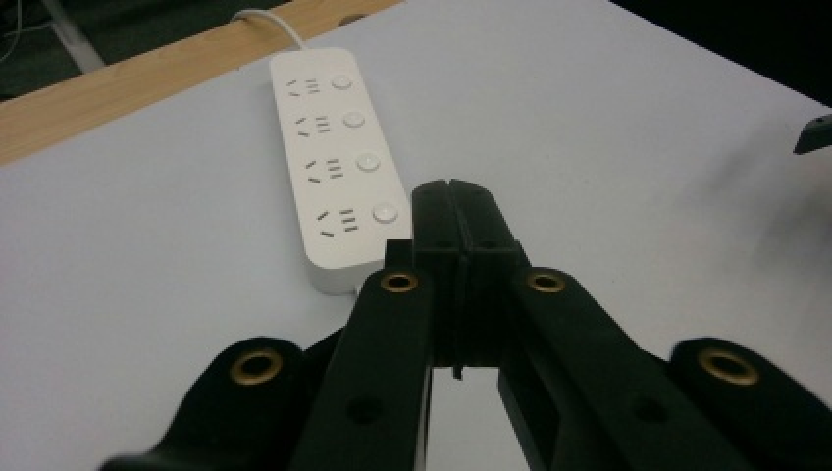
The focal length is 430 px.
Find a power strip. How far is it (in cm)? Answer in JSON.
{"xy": [350, 197], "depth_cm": 26.2}
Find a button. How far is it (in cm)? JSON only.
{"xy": [385, 212], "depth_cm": 25.7}
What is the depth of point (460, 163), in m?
0.331
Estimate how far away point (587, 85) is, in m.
0.399
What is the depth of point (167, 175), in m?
0.301
